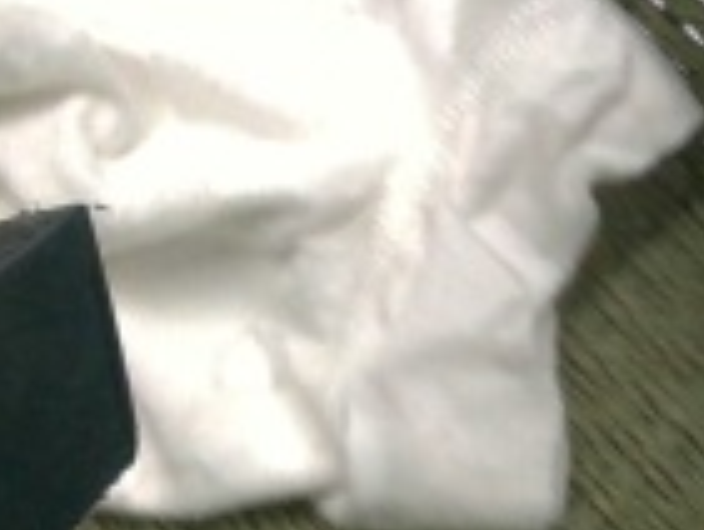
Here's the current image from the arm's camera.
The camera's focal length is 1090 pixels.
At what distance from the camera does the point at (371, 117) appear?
Depth: 19.3 cm.
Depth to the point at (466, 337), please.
It's roughly 17.9 cm from the lens.
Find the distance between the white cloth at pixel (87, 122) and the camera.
Its depth is about 19.0 cm.
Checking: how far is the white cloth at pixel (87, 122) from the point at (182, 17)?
2.3 cm
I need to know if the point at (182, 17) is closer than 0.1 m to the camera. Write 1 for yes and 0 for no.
0
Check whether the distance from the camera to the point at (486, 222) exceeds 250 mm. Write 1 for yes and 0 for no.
0
